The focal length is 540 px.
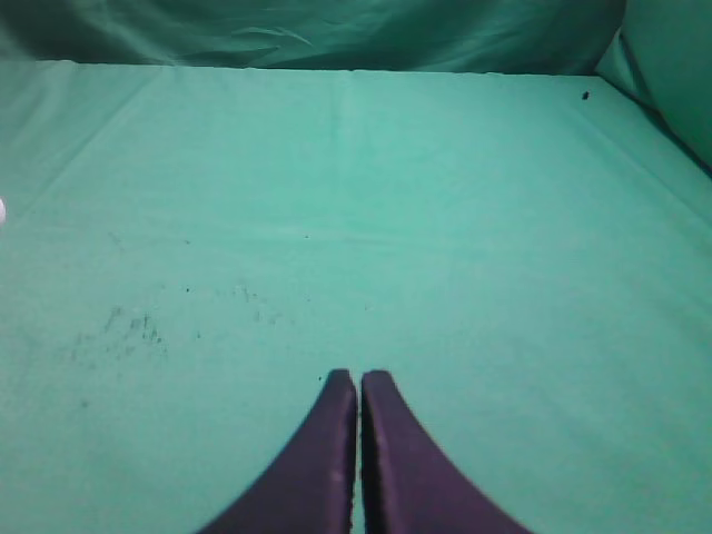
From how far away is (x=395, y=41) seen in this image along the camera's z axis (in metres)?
0.655

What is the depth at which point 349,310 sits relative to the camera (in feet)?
1.095

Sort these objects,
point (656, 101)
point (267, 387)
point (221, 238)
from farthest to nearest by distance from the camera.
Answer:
point (656, 101) → point (221, 238) → point (267, 387)

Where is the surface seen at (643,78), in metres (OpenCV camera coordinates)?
(0.280, -0.166, 0.542)

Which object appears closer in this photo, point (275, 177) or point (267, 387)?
point (267, 387)

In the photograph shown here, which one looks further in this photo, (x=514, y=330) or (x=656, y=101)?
(x=656, y=101)

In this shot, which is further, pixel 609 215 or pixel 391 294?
pixel 609 215

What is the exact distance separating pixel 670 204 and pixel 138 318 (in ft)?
1.262

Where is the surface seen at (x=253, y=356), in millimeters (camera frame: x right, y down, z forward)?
(-59, 61, 306)

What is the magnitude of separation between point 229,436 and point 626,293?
0.816 ft

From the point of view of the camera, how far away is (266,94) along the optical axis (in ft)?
1.982

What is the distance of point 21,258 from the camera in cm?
37.7

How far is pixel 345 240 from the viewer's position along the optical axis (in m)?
0.390

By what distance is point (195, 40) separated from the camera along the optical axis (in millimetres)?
693

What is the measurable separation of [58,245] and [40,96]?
0.998 feet

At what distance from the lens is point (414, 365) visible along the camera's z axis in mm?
299

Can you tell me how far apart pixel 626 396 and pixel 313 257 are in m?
0.205

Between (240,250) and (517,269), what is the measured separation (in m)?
0.189

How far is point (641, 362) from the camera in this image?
0.977ft

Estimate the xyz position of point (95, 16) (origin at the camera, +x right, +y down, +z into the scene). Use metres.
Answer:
(-0.325, -0.285, 0.680)

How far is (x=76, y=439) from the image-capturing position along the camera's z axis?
0.265m

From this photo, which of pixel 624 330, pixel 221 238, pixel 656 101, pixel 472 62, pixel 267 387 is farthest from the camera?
pixel 472 62

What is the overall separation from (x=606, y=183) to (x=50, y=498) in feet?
1.389
